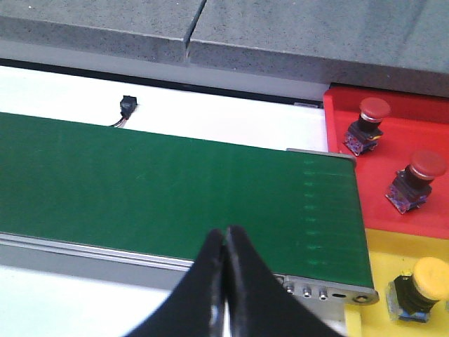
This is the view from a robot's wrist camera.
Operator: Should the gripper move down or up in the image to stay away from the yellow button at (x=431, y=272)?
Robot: up
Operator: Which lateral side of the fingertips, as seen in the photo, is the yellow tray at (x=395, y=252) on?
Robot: right
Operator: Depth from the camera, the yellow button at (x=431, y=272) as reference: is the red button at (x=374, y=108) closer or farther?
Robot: farther
